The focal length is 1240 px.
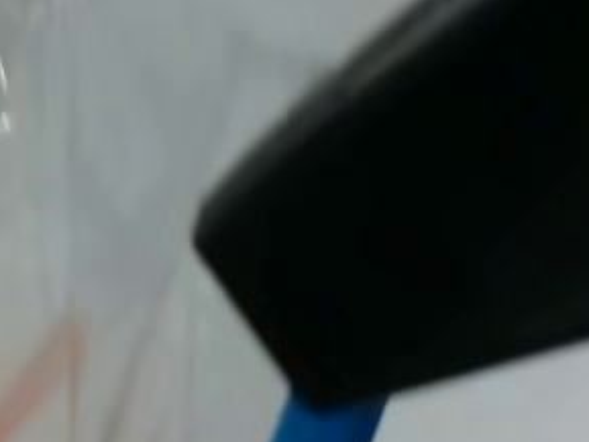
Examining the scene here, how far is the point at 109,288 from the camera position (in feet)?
1.051

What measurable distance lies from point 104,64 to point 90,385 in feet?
0.339

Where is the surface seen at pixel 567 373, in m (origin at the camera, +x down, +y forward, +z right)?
(0.037, 0.302, 0.065)

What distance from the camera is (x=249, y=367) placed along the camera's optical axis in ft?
1.007

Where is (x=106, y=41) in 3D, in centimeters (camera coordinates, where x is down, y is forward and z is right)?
(-5.3, 36.5, -5.5)

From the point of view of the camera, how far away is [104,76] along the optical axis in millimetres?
358

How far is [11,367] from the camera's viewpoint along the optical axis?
309mm

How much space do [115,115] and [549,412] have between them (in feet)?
0.475

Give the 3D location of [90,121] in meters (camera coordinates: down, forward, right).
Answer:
(-0.028, 0.350, -0.058)

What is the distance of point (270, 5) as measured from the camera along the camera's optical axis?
37.0 cm

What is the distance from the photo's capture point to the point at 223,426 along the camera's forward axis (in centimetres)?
29.9

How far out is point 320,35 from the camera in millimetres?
363

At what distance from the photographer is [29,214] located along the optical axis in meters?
0.333

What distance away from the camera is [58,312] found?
0.317m
